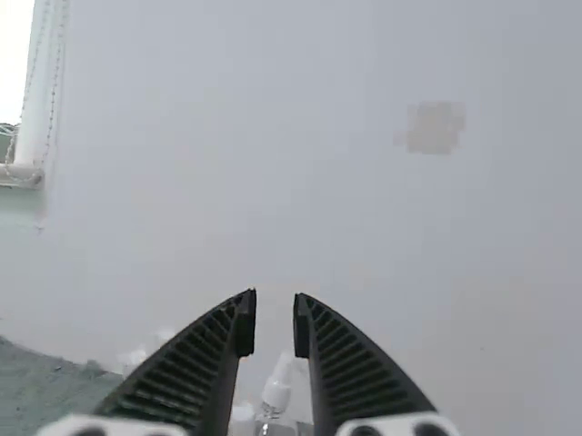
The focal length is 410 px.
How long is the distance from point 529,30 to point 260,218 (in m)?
0.366

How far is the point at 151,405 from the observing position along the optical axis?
0.082 m

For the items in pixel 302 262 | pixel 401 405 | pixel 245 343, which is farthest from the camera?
pixel 302 262

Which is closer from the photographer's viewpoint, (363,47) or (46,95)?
(363,47)

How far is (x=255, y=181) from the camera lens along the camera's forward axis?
53.3 centimetres

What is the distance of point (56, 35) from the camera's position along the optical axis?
61.3cm

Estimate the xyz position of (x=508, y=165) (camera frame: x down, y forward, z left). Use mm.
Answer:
(-57, 443, -225)

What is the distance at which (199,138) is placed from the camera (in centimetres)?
55.4

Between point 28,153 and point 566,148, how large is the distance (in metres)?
0.712

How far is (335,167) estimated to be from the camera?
1.642ft

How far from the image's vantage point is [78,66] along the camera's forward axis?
0.605 m

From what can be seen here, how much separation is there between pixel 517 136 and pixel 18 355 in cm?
71.0

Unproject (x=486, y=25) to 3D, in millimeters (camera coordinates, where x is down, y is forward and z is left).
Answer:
(-206, 439, -199)

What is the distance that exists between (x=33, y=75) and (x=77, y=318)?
37.8 cm

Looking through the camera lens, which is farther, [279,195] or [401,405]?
[279,195]

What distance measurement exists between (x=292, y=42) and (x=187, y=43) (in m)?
0.148

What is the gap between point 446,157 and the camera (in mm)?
461

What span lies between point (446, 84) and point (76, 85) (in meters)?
0.517

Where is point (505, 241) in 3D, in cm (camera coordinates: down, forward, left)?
(2.4, 44.8, -22.4)

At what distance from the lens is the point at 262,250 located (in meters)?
0.535

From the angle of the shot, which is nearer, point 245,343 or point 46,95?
point 245,343

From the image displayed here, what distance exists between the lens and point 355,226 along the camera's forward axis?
0.497 meters

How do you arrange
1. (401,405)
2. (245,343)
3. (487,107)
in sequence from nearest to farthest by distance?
1. (401,405)
2. (245,343)
3. (487,107)
